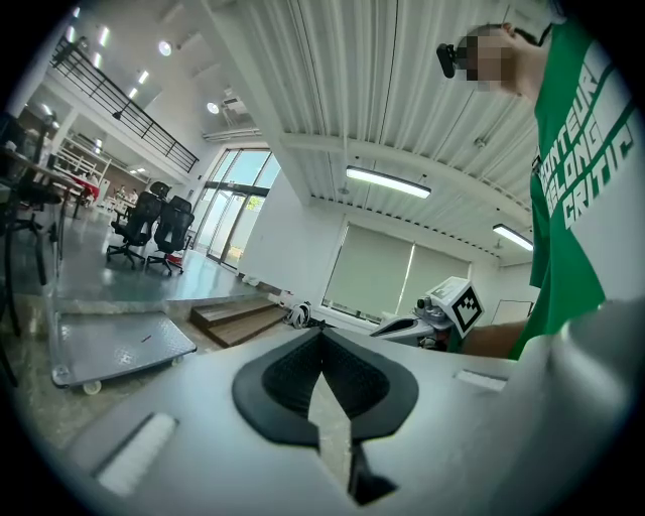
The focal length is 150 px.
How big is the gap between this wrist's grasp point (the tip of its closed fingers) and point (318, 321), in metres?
3.238

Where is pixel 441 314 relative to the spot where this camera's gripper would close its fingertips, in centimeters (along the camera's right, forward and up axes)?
(17.8, 8.3, -4.0)

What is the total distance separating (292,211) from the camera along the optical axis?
394.4cm

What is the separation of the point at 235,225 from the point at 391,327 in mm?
5300

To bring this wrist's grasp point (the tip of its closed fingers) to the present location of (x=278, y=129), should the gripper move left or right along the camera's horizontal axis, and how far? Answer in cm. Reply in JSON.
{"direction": "left", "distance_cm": 62.2}

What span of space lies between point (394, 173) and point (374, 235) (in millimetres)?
1787

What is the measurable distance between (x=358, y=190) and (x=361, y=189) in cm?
8.5

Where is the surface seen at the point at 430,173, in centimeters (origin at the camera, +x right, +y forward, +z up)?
(152.0, 173.4, 113.4)

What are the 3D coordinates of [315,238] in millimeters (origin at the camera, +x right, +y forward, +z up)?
(-149, 3743, 405)

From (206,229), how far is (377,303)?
608.6 cm

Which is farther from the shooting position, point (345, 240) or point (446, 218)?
point (345, 240)

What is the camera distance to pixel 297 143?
1.873m

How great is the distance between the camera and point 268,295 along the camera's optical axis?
3.485m

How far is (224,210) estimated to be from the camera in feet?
15.613

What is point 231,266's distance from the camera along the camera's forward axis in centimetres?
428.4

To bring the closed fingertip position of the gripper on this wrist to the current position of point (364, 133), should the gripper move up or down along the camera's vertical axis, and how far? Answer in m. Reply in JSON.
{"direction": "up", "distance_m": 1.560}

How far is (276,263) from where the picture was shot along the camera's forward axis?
377.5 cm

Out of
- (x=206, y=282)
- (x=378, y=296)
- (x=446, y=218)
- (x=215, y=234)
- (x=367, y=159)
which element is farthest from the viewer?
(x=215, y=234)

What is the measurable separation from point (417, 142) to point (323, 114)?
3.863 ft

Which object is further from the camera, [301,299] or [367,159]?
[301,299]

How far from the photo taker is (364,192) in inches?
114.09

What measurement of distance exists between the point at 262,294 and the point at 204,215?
4.196 m

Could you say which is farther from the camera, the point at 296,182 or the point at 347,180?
the point at 296,182

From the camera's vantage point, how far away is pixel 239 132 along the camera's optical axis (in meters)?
4.537

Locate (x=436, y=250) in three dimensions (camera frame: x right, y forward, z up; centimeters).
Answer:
(287.4, 332.0, 10.8)

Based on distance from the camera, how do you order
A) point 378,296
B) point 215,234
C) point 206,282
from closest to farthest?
point 206,282 → point 378,296 → point 215,234

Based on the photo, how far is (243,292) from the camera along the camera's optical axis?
2.684 meters
